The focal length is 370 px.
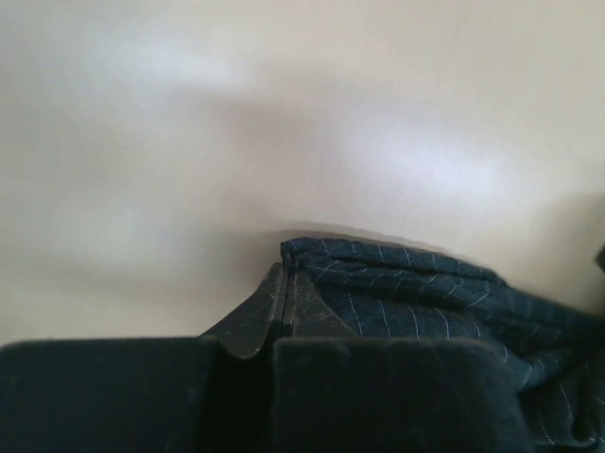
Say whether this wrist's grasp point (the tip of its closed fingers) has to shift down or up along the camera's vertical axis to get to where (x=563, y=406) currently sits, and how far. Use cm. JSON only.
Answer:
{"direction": "down", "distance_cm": 6.5}

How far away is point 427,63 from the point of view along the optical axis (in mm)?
149

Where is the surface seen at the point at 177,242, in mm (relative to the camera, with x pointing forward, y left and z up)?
(154, 54, -4)

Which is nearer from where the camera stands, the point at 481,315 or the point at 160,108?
the point at 160,108

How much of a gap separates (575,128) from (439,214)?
0.073m

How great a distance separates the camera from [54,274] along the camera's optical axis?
151 millimetres

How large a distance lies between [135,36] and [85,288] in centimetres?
10.2

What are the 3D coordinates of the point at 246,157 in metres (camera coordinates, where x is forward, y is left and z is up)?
(0.149, 0.024, 0.030)

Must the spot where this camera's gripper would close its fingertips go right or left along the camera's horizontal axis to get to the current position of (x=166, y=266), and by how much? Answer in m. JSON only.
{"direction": "left", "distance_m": 0.053}

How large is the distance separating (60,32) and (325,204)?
0.116m

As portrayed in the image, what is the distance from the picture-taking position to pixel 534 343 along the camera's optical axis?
0.181m

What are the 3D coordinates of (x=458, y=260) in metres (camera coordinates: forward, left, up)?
(0.172, -0.071, -0.013)

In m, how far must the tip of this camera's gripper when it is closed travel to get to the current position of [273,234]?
0.019

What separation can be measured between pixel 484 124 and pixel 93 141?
0.525ft

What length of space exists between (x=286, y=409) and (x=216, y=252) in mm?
133

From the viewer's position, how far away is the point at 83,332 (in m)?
0.159

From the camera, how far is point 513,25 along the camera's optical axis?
0.491ft

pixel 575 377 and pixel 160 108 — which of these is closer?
pixel 160 108

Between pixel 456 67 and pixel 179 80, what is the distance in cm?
11.1

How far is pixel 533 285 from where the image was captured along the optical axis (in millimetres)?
183

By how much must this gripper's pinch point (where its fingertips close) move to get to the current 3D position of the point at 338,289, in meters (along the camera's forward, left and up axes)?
(0.014, -0.021, -0.009)

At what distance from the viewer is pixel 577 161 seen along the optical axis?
0.169 m

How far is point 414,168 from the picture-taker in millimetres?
159

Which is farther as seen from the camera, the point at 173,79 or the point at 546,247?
the point at 546,247

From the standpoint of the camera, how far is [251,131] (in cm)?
14.7
